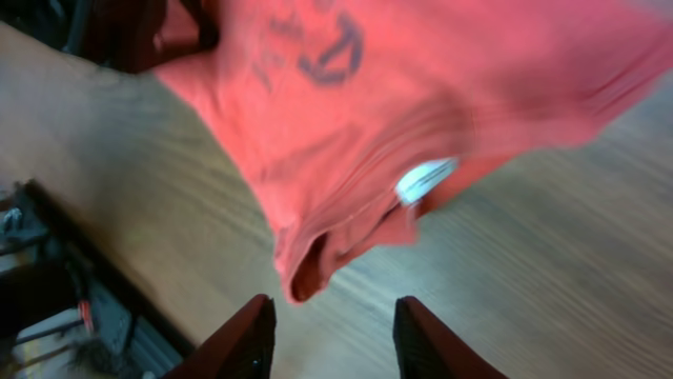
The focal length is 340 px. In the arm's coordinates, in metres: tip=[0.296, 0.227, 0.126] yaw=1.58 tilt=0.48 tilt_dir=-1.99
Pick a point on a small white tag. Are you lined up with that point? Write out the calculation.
Small white tag: pixel (416, 183)
Going straight down, the gripper lands at: (423, 204)
Offset right in the image ≈ 0.000 m
Offset up in the image ≈ 0.017 m
Image right, in the arm's axes = (cos(yaw), sin(yaw)) = (cos(1.58), sin(1.58)) = (-0.009, 1.000)
Image up, in the arm's axes = (-sin(yaw), cos(yaw)) = (-1.000, -0.009)
Move = offset right × image right + offset up × image up = 0.000 × (-0.009, 1.000) + 0.017 × (-1.000, -0.009) = (-0.017, 0.000) m
Target = tip + move = (0.296, 0.227) + (-0.017, 0.000) = (0.279, 0.227) m
Length of the move = √((-0.017)² + 0.000²) = 0.017 m
Lined up (within 0.02 m)? 0.017 < 0.02, so yes
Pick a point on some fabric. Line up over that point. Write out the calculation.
Fabric: pixel (347, 90)
Going straight down, the gripper lands at: (423, 204)
Offset right in the image ≈ -0.049 m
Offset up in the image ≈ 0.065 m
Image right, in the arm's axes = (cos(yaw), sin(yaw)) = (cos(1.58), sin(1.58)) = (-0.009, 1.000)
Image up, in the arm's axes = (-sin(yaw), cos(yaw)) = (-1.000, -0.009)
Move = offset right × image right + offset up × image up = -0.049 × (-0.009, 1.000) + 0.065 × (-1.000, -0.009) = (-0.065, -0.050) m
Target = tip + move = (0.296, 0.227) + (-0.065, -0.050) = (0.231, 0.177) m
Length of the move = √((-0.065)² + (-0.050)²) = 0.082 m
Lined up before moving (within 0.02 m)? 0.082 ≥ 0.02, so no
